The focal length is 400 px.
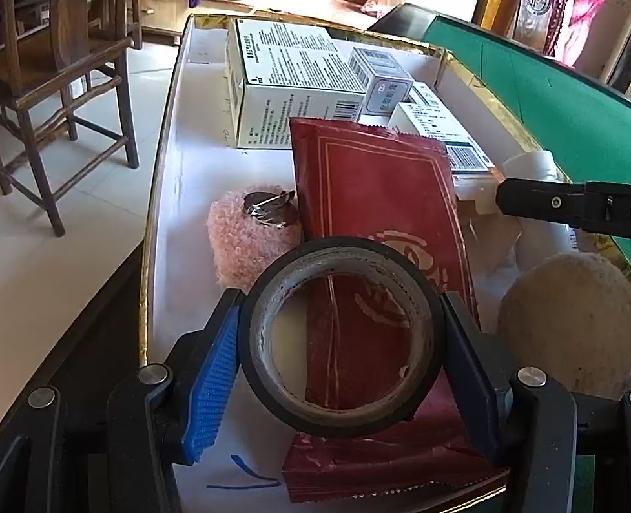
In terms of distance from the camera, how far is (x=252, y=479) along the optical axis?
0.120 m

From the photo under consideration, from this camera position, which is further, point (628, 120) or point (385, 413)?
point (628, 120)

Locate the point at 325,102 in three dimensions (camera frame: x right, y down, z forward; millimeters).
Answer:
(5, -84, 208)

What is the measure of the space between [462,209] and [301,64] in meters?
0.124

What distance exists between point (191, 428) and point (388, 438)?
74 millimetres

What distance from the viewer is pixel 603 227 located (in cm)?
11.2

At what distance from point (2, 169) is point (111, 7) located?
1.186 metres

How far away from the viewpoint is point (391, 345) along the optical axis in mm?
132

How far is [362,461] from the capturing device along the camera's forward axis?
4.58 inches

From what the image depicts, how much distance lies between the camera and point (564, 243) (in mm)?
158

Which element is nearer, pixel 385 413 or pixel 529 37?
pixel 385 413

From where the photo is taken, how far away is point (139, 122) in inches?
58.14

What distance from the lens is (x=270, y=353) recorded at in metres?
0.109

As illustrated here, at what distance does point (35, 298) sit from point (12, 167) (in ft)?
1.929

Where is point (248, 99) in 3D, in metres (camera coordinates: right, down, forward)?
(-0.036, -0.081, 0.194)

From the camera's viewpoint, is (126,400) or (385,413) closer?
(126,400)

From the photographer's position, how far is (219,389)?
0.092 meters

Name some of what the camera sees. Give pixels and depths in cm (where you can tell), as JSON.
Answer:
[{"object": "tray", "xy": [165, 197]}, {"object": "tape roll", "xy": [342, 339], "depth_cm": 13.1}]
